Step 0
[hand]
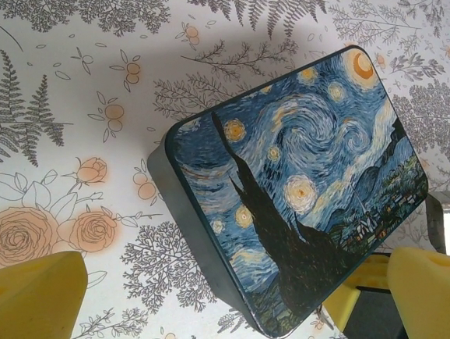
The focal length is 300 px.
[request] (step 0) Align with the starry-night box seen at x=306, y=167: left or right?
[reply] Right
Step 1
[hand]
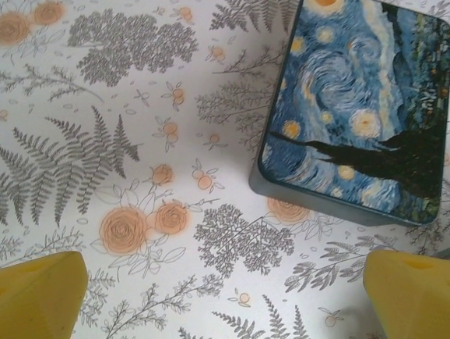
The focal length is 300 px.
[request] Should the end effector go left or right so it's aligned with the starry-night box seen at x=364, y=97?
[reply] Right
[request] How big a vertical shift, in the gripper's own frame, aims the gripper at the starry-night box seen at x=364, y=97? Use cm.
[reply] Up: 1.1 cm
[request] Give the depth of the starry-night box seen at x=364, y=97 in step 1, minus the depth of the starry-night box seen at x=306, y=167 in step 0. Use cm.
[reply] 3.7 cm
